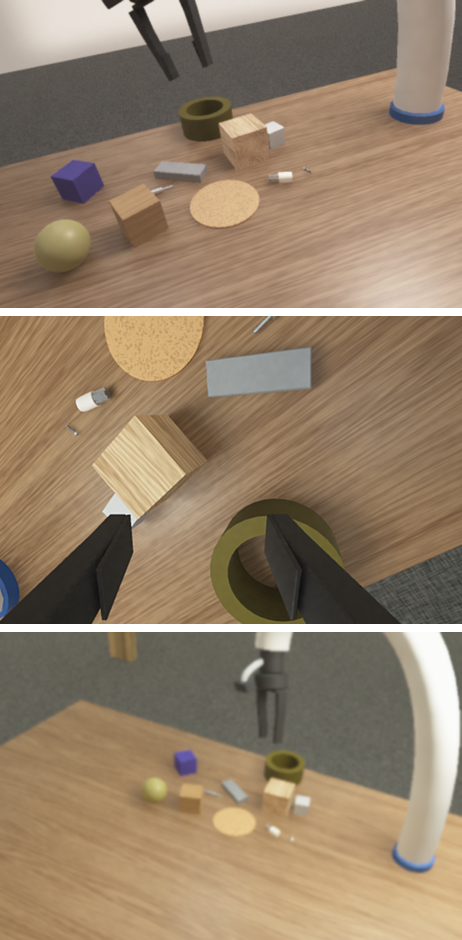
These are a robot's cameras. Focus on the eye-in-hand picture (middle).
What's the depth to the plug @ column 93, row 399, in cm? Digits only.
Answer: 29.4
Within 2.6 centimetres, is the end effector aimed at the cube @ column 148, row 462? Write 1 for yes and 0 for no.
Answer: 0
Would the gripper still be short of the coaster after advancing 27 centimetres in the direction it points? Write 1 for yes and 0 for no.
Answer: 0
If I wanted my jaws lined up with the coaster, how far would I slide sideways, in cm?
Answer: 4.2 to the left
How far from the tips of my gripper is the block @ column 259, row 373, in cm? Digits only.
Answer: 15.6
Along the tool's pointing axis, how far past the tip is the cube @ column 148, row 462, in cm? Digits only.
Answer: 10.5
